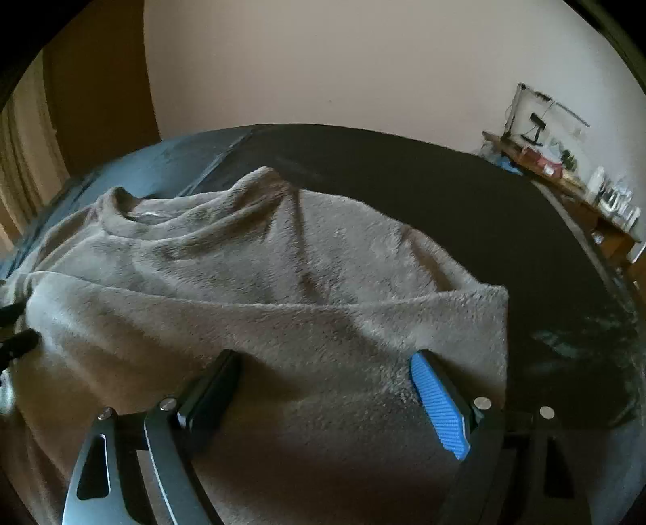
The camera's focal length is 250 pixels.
nearer to lens (point 495,414 / point 149,285) - point 495,414
nearer to lens (point 223,347 / the sweater seen at 282,282) - point 223,347
nearer to lens (point 427,276 / point 289,431) - point 289,431
range point 223,347 to the sweater seen at 282,282 - 5.4 centimeters
point 229,426 distance from lens - 9.1 centimeters
point 495,414 / point 289,431 distance - 8.0 centimeters
point 470,333 camera distance - 11.1 centimeters
